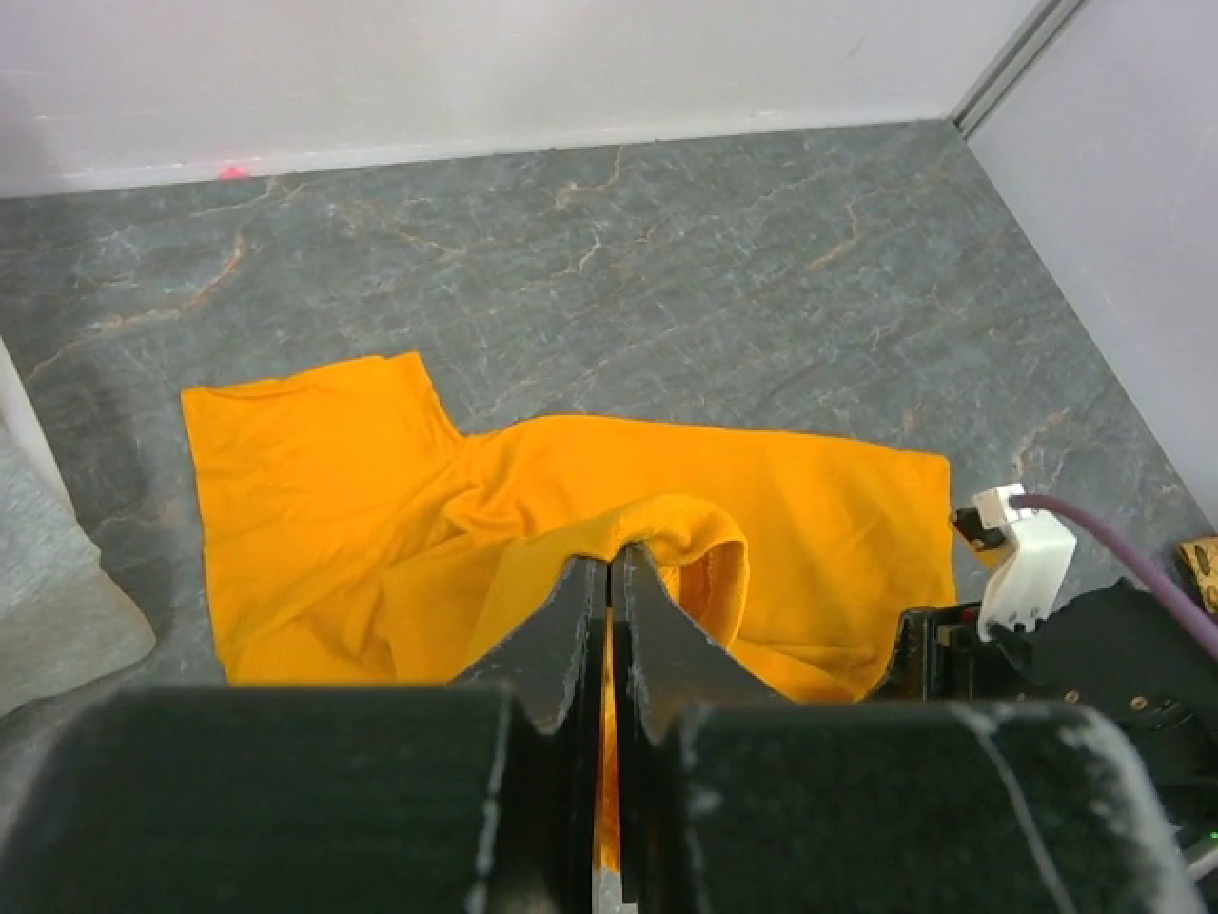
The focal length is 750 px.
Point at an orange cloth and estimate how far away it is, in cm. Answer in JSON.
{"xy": [383, 541], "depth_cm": 49.0}
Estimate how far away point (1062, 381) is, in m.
0.722
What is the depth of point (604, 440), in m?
0.565
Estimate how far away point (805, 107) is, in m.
0.767
